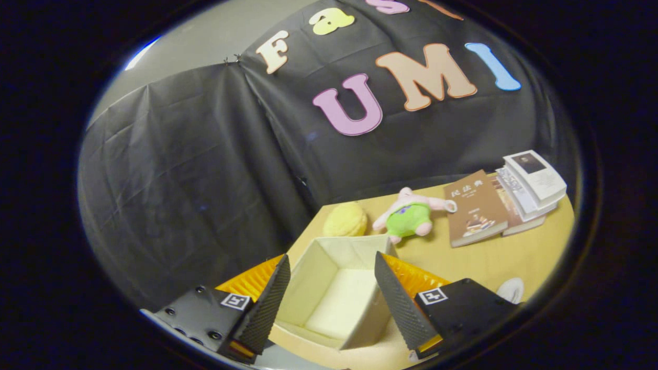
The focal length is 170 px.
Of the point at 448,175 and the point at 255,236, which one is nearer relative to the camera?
the point at 448,175

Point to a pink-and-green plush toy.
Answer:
[412, 214]

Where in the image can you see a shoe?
[511,289]

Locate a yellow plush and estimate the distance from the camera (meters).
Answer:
[345,219], 0.562 meters

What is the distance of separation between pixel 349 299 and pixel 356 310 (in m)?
0.042

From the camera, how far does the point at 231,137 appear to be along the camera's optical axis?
0.793 meters

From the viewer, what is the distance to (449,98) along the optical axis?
0.493 metres

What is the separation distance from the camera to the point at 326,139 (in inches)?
36.10

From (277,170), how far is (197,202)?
1.621ft

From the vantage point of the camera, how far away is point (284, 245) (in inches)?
36.74

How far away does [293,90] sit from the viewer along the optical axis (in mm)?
843

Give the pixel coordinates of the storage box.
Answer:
(336,293)

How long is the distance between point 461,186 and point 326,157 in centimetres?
71.4

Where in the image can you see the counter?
[480,262]

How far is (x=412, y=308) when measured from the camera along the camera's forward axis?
57mm

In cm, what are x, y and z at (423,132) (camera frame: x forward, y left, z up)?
(65.0, -41.5, 27.1)

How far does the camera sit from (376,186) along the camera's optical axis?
91.4cm

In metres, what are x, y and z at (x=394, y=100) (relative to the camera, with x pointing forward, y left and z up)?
(0.637, -0.286, 0.431)

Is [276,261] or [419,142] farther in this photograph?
[419,142]

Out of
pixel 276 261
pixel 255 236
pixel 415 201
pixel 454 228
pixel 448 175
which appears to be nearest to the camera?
pixel 276 261

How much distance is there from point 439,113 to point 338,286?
821 millimetres

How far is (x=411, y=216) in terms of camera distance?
0.422 metres
